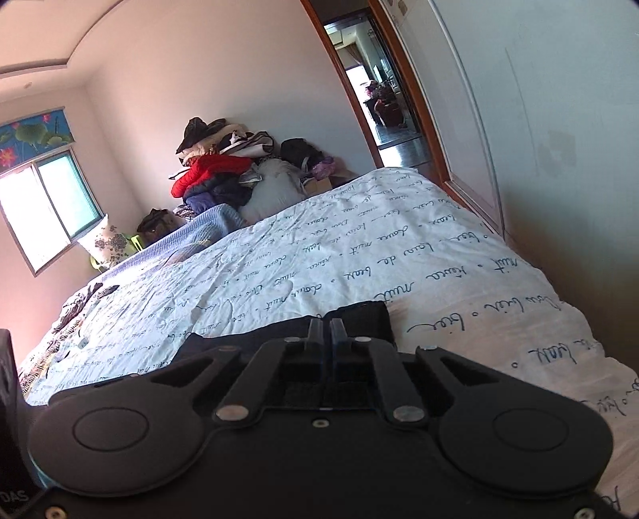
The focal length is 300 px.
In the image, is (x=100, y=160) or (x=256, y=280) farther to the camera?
(x=100, y=160)

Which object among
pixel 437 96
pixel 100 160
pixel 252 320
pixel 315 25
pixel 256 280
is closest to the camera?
pixel 252 320

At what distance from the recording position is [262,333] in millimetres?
314

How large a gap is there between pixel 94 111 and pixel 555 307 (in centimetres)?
416.5

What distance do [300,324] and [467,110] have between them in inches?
36.09

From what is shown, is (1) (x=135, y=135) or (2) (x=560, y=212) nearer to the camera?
(2) (x=560, y=212)

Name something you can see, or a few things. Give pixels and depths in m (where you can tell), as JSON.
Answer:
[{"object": "pants", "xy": [360, 317], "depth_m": 0.265}, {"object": "window", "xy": [44, 208]}]

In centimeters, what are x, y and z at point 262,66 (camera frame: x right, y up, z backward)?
(-53.4, 174.0, -224.7)

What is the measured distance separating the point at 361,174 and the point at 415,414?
2775mm

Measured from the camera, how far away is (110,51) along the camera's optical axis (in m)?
2.108

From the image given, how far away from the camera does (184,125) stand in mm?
2544

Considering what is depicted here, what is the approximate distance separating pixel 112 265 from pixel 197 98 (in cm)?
178.0

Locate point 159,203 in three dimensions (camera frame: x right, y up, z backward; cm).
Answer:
(-185.8, 63.8, -299.5)

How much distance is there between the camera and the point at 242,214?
7.303ft

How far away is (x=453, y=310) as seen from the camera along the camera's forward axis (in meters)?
0.244

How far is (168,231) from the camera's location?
2947 mm

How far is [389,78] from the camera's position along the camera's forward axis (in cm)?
391.8

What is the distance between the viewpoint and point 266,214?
2220mm
